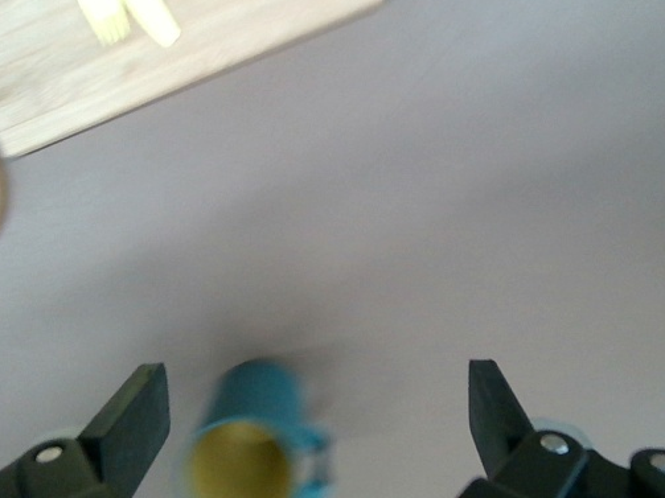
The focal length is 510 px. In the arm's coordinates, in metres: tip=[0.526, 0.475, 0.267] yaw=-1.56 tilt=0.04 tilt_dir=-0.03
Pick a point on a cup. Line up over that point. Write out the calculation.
Cup: pixel (250, 437)
Where the gripper would land: (335, 231)
Gap right in the picture ≈ -0.066 m
Gap up in the picture ≈ -0.150 m
Picture right, in the arm's axes = (cos(yaw), sin(yaw)) = (cos(-1.56), sin(-1.56)) = (0.011, -1.000)
Picture up, in the arm's axes = (-sin(yaw), cos(yaw)) = (1.000, 0.011)
Move = gap right · picture right + gap up · picture up = -0.066 · (0.011, -1.000) + (-0.150) · (1.000, 0.011) = (-0.151, 0.064) m
New position = tip + move = (0.526, 0.475) + (-0.151, 0.064) = (0.375, 0.539) m
Length of the move = √((-0.151)² + 0.064²) = 0.164 m
Lined up to begin with (within 0.02 m)? 0.164 ≥ 0.02, so no
